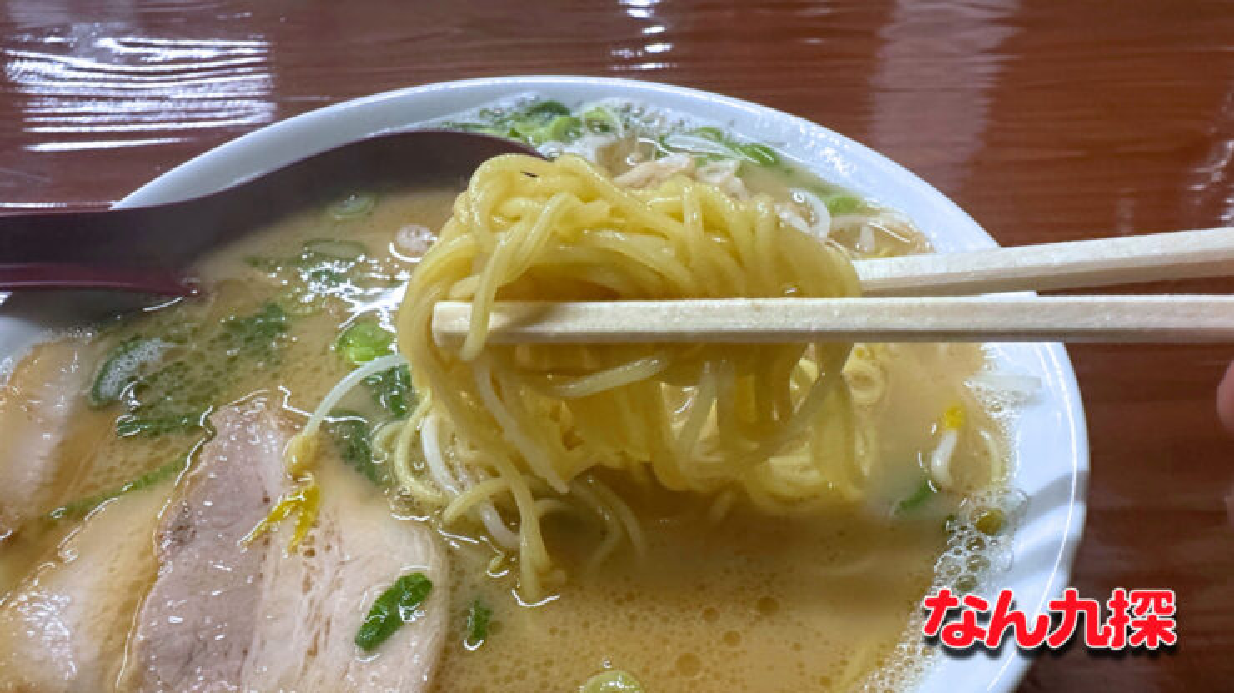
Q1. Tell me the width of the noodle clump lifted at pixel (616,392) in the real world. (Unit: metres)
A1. 0.065 meters

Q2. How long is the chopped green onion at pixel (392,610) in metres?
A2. 0.015 meters

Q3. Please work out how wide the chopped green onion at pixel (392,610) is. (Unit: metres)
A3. 0.006 meters

